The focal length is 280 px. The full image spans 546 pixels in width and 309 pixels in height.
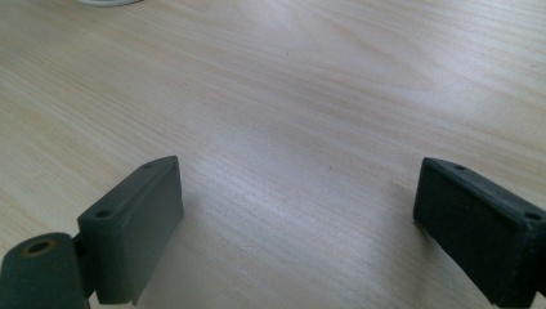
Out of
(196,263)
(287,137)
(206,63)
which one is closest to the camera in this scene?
(196,263)

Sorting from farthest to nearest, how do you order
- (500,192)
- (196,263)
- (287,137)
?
(287,137) > (196,263) > (500,192)

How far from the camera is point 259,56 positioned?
0.462ft

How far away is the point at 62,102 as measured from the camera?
128 mm

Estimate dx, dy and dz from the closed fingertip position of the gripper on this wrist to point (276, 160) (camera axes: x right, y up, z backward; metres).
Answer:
(-0.007, 0.004, -0.001)

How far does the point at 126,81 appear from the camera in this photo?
13.3 centimetres

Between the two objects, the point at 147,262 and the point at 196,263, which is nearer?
the point at 147,262

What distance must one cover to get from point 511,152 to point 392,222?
62 mm

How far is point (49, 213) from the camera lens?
0.339 feet

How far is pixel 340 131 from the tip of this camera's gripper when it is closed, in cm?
2.7

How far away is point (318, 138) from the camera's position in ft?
0.39

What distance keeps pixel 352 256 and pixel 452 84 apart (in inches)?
3.80

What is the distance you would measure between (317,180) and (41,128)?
0.12m

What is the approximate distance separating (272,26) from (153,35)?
64 mm

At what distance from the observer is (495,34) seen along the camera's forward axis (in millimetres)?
148

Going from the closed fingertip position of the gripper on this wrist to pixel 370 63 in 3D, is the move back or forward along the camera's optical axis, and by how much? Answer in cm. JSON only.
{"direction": "forward", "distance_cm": 2.6}

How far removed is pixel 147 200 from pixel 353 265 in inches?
2.71

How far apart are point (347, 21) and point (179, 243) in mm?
139

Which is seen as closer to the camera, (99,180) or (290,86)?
(99,180)

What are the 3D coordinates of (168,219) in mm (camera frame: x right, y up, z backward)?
(-30, -19, -81)

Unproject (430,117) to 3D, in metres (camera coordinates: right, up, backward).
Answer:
(0.070, 0.016, -0.123)

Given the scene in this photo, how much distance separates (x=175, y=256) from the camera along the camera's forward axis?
3.77 inches

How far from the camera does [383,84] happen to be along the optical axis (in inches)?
5.19

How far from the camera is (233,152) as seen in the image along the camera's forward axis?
0.377 ft

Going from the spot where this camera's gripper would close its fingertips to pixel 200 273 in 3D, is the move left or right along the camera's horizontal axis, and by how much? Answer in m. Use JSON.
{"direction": "left", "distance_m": 0.033}

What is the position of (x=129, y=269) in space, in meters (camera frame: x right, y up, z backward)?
(-0.032, -0.026, -0.062)
